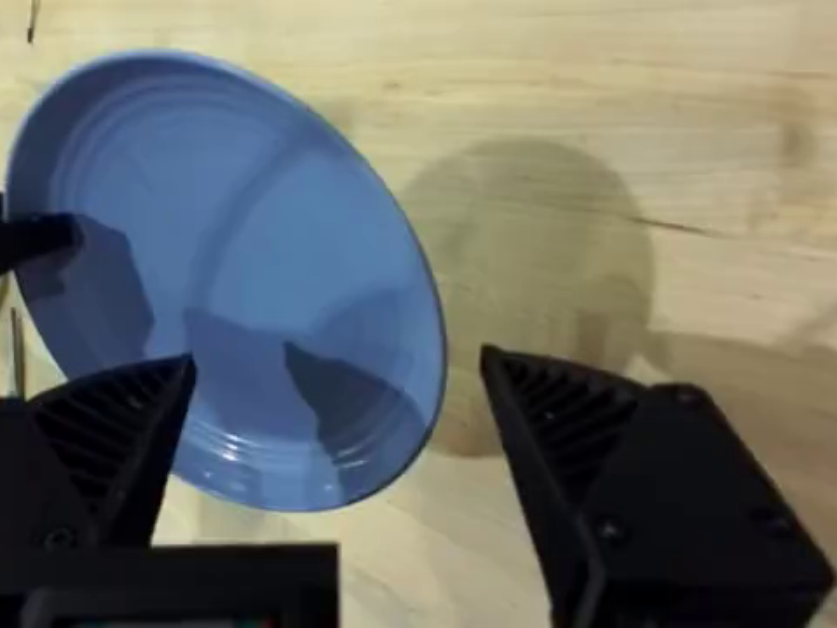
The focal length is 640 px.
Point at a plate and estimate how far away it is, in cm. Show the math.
Position in the image: (227, 262)
Edges: (36, 103), (419, 449)
Size in pixels = √((419 - 36)² + (449 - 103)²) = 516 px
Physical size ≈ 16.5 cm
Distance = focal length · physical size / size in pixels = 640 · 16.5 / 516 = 20.5 cm
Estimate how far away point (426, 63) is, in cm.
36.4
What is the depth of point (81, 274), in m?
0.26
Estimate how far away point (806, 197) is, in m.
0.25
